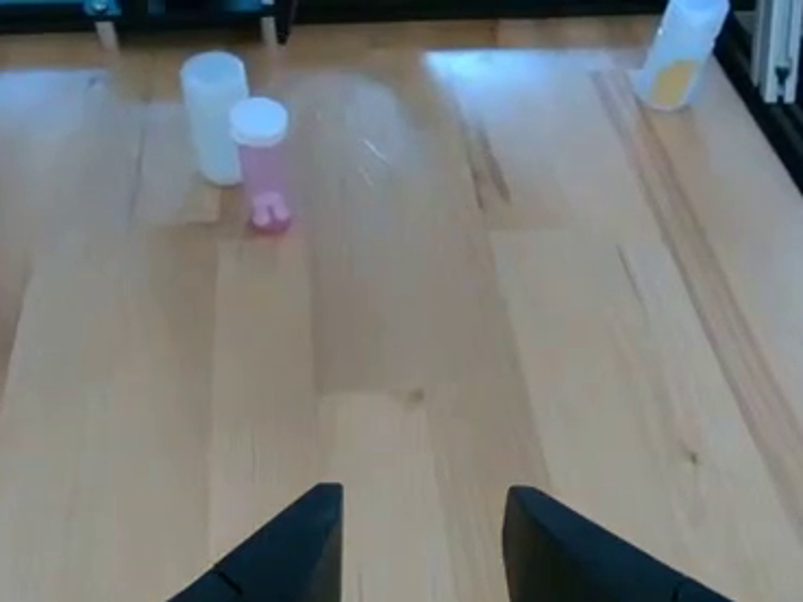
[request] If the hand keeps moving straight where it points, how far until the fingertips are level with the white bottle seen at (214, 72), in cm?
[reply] 28.1
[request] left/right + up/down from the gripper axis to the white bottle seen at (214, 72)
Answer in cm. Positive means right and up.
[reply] [-8.4, 8.8]
